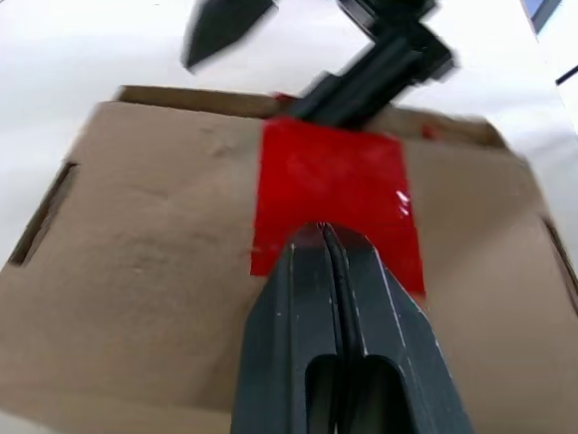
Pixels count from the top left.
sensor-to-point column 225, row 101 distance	0.147 meters
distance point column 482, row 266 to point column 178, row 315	0.083 meters
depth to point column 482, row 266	0.110 meters
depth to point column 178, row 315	0.093 meters
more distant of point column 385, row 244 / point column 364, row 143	point column 364, row 143
